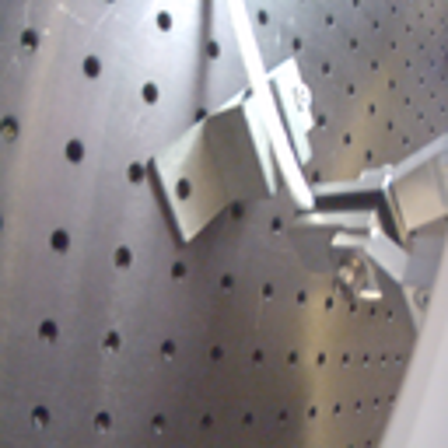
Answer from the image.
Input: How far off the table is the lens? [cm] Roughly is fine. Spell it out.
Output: thirteen centimetres
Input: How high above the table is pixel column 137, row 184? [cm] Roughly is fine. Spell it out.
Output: zero centimetres
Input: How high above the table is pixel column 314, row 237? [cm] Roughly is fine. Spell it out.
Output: four centimetres
